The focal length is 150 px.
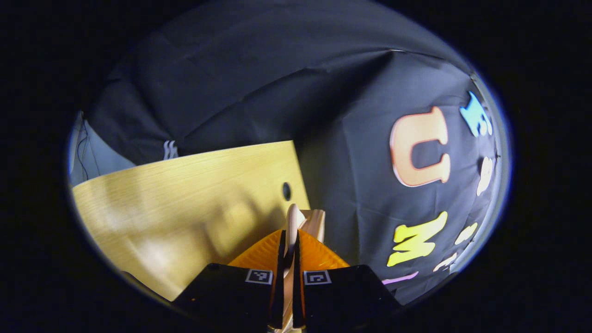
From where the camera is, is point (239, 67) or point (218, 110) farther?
point (218, 110)

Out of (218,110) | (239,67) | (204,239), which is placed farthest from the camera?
(218,110)

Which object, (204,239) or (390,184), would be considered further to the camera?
(390,184)

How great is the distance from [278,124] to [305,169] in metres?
0.169

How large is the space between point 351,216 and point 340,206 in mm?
61

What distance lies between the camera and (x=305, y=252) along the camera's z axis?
9.5cm

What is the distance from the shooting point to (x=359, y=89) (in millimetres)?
302

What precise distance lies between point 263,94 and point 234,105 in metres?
0.092

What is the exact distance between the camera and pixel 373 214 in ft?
1.346

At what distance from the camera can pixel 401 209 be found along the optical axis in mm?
376

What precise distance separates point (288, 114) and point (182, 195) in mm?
356

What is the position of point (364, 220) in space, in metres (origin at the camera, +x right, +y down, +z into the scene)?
(0.232, 0.203, 0.425)

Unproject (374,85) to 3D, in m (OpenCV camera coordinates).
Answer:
(0.205, -0.244, 0.283)

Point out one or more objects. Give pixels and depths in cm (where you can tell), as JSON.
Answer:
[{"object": "light wooden table", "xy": [185, 194], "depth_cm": 9.7}, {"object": "suitcase lid", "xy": [293, 217]}]

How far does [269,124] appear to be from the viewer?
0.401 m

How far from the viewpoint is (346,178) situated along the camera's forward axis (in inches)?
15.69

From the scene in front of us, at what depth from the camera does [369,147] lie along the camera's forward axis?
0.352 m

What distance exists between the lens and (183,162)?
10.0 cm
